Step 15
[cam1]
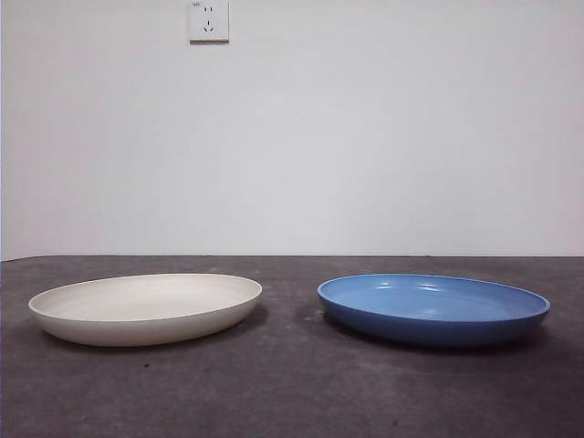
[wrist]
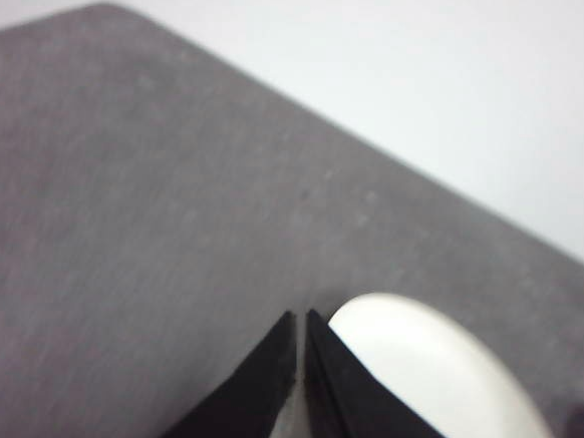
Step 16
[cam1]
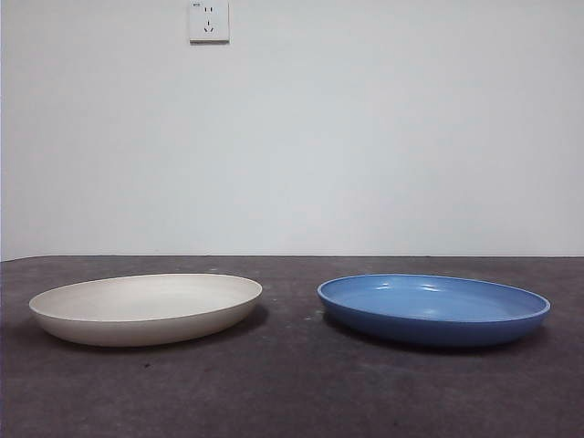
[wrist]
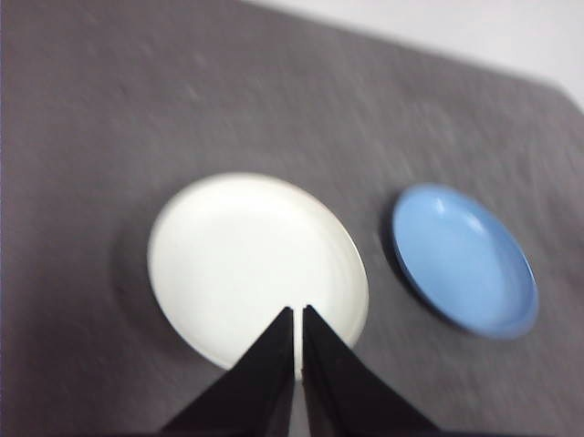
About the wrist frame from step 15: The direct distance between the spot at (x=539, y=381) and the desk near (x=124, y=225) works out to 40.8 cm.
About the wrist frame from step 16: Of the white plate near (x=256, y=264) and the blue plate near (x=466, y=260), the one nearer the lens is the white plate.
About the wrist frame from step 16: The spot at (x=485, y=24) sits 84.3 cm from the camera.
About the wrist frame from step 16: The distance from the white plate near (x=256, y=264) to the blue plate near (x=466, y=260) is 27.5 cm.
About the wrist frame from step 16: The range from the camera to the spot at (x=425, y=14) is 79.0 cm.
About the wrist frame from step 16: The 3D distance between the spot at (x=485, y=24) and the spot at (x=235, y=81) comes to 59.3 cm.
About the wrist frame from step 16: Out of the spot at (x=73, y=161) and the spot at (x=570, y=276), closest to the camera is the spot at (x=73, y=161).
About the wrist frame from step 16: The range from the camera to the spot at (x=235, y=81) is 53.7 cm.
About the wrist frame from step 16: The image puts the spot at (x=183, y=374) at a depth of 31.4 cm.
